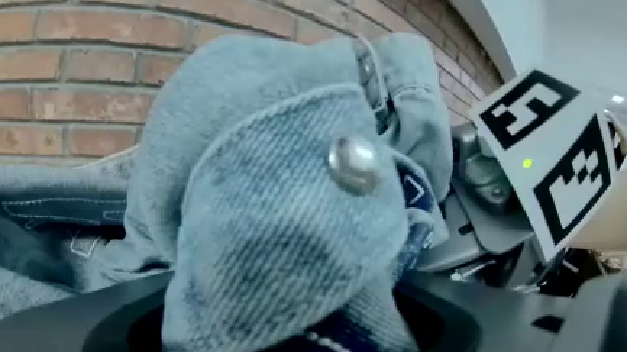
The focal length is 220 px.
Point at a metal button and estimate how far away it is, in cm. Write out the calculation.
Location: (352, 164)
Edge pixels: (327, 165), (378, 165)
Size in pixels = 378 - 327 = 51 px
True size: about 1.9 cm
Distance from the camera = focal length * true size / size in pixels = 220 * 1.9 / 51 = 8.2 cm
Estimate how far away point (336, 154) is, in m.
0.077
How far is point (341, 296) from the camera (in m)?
0.064
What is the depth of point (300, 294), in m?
0.064
